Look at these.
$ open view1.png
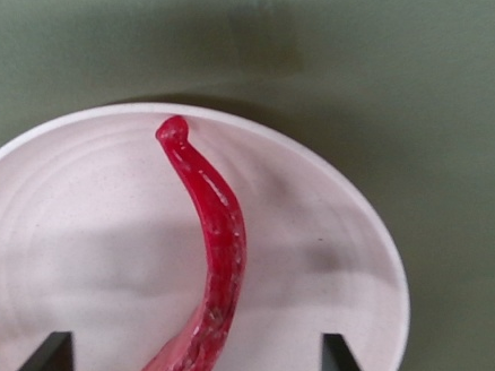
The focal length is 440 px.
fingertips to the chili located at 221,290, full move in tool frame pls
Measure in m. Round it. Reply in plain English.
It needs 0.01 metres to the right, 0.02 metres up and 0.01 metres forward.
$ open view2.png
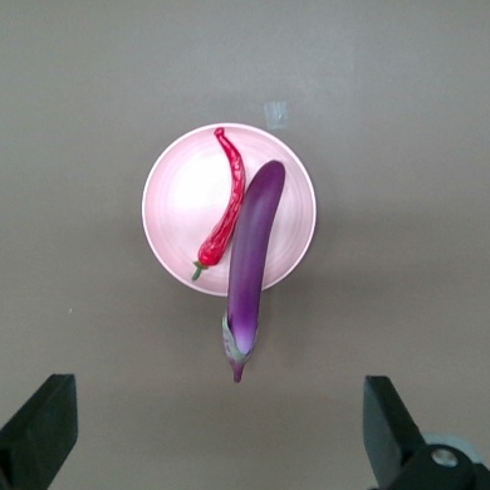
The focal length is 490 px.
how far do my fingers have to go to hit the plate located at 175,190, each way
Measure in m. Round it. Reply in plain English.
To get to the plate located at 175,190: 0.08 metres to the left, 0.04 metres up and 0.41 metres forward.
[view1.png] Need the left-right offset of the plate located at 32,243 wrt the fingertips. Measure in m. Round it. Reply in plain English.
About 0.07 metres to the left, I think.
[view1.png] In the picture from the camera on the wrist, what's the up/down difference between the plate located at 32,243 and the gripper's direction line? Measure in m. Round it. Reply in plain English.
It's 0.03 metres up.
